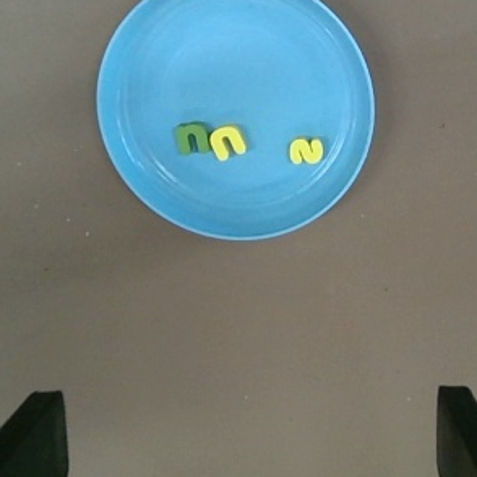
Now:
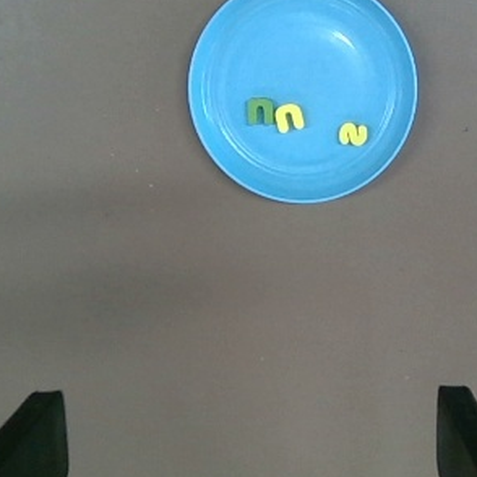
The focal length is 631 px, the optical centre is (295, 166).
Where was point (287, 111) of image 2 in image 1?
[224, 135]
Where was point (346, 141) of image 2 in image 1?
[299, 161]
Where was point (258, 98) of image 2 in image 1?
[187, 123]
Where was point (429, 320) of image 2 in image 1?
[424, 338]
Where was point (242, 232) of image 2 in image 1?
[199, 271]
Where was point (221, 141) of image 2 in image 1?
[152, 180]
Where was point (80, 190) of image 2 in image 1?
[9, 249]
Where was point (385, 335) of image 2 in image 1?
[377, 358]
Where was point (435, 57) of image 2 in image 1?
[394, 45]
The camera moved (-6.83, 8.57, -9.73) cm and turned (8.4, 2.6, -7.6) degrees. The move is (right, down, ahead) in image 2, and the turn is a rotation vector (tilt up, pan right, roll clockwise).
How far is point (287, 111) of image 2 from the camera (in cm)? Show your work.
Same point in image 1: (224, 135)
Lens distortion: small
Corrected for the turn = (224, 135) rotated by (-8.4, -2.6, 7.6) degrees = (193, 216)
Parallax in y = 216 - 111 = 105 px
Pixels from centre = 216 - 166 = 50 px
Depth = (focal length * move down - pixels from centre * move ahead) / parallax = (631 * 8.57 - 50 * (-9.73)) / 105 = (5407.67 - (-486.5)) / 105 = 5894.17 / 105 = 56.1 cm
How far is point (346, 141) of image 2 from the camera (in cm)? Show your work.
Same point in image 1: (299, 161)
Lens distortion: small
Corrected for the turn = (299, 161) rotated by (-8.4, -2.6, 7.6) degrees = (265, 253)
Parallax in y = 253 - 141 = 112 px
Pixels from centre = 253 - 166 = 87 px
Depth = (focal length * move down - pixels from centre * move ahead) / parallax = (631 * 8.57 - 87 * (-9.73)) / 112 = (5407.67 - (-846.51)) / 112 = 6254.18 / 112 = 55.8 cm
